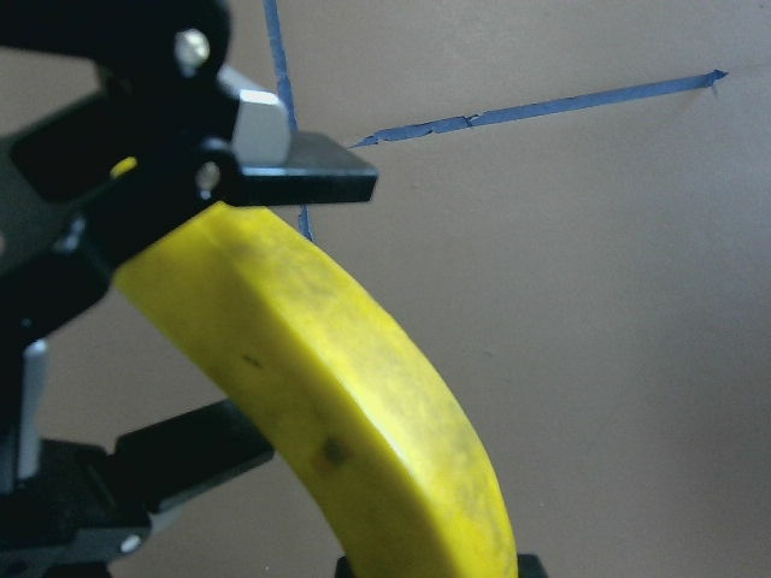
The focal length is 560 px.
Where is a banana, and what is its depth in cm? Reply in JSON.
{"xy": [284, 331], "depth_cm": 10.4}
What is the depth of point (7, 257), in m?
0.090
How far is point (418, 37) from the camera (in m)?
0.411
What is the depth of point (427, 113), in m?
0.399
